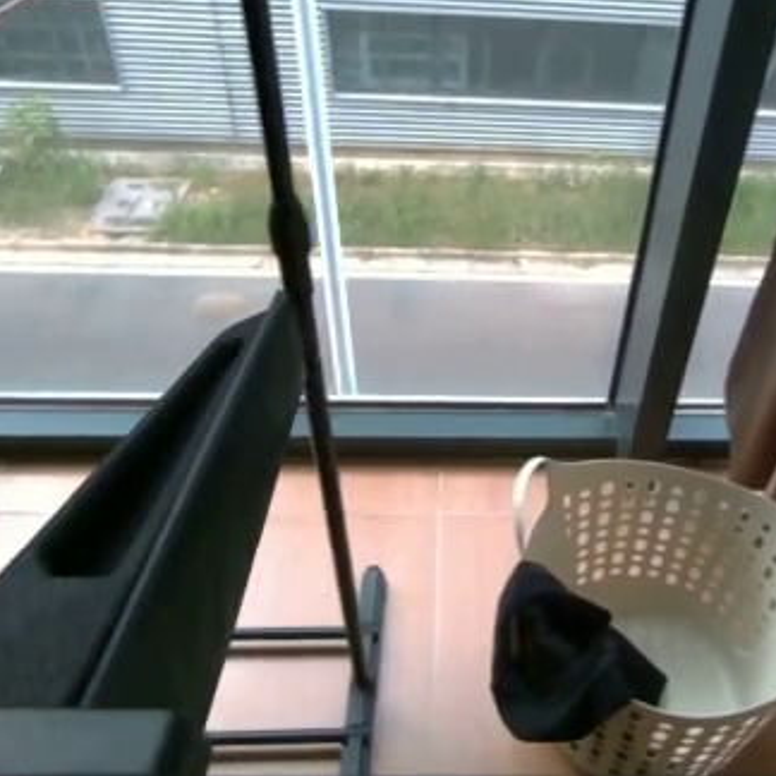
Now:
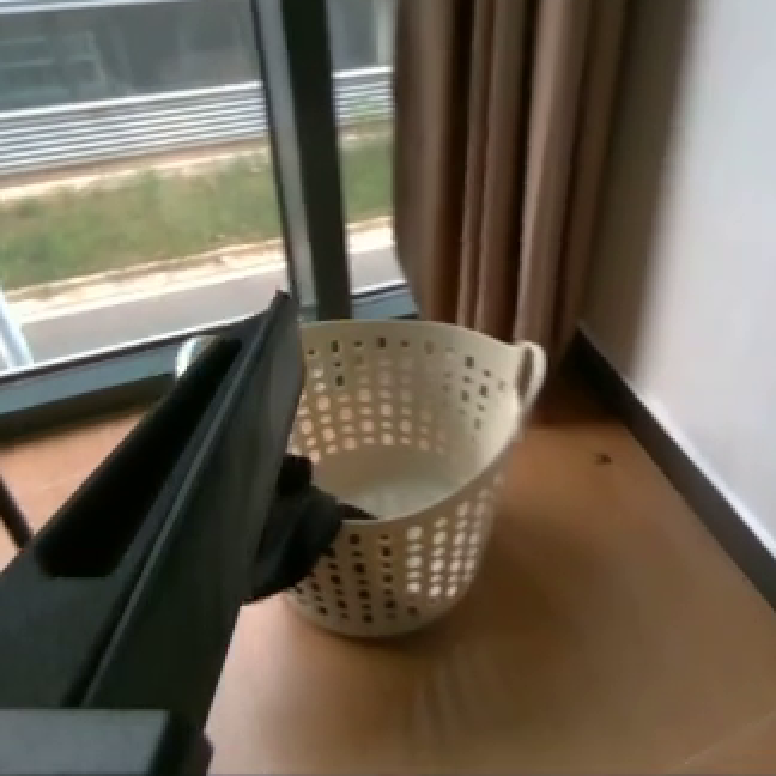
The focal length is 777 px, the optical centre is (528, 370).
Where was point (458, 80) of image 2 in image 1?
out of view
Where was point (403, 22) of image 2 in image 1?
out of view
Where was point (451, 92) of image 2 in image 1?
out of view
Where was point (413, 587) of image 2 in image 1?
[671, 768]
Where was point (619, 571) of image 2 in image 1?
out of view
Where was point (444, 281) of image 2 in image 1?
[764, 419]
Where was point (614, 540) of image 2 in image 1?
out of view
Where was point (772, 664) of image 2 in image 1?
out of view
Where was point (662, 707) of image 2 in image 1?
out of view
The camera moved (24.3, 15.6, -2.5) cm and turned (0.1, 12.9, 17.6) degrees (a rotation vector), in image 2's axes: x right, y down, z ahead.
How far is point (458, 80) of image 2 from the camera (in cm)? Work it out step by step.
Match in image 1: out of view, so can't triangulate
Estimated depth: about 110.8 cm
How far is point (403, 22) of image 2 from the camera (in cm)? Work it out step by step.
Match in image 1: out of view, so can't triangulate
Estimated depth: about 108.1 cm
